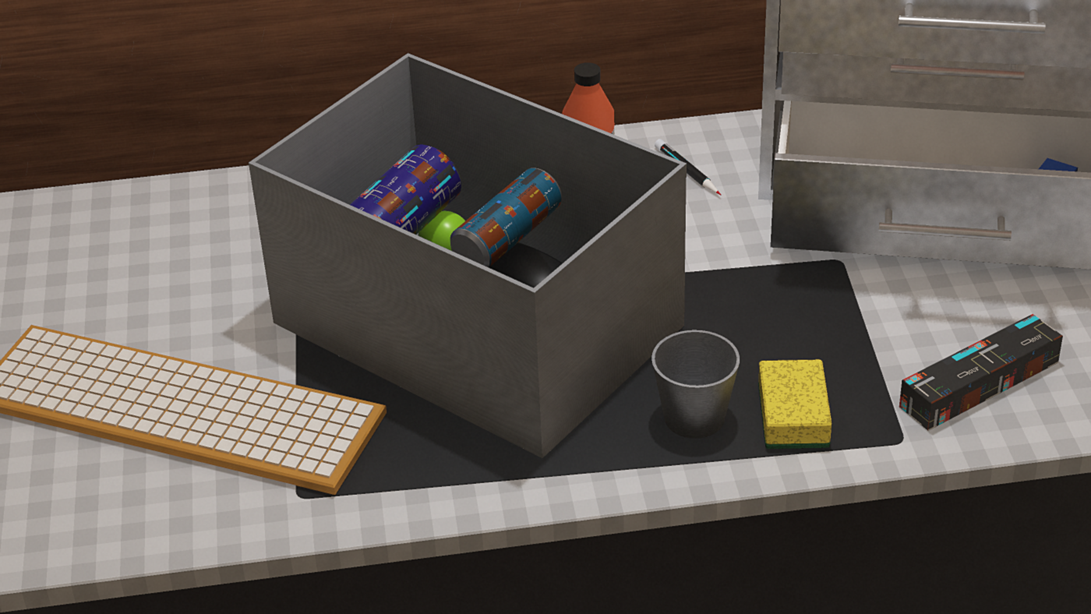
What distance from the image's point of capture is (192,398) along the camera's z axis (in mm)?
2119

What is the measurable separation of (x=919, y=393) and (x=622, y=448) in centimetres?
31.1

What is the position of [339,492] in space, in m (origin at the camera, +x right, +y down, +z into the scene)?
(-0.210, 0.189, 2.023)

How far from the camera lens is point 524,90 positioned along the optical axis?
2646mm

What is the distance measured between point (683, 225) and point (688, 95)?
0.608m

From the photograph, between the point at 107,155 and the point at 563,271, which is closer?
the point at 563,271

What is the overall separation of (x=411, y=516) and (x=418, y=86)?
0.535 metres

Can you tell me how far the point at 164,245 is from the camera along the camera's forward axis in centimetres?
235.7

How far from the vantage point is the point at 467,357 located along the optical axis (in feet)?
6.685

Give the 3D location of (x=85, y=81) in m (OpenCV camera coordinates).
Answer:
(-0.588, -0.288, 2.541)

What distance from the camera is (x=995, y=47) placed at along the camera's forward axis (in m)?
2.038

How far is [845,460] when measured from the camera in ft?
6.680

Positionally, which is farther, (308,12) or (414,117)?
(308,12)

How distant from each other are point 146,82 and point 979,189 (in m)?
1.068

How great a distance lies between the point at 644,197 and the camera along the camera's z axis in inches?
79.73

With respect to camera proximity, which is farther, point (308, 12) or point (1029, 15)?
point (308, 12)

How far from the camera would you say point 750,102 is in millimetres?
2711

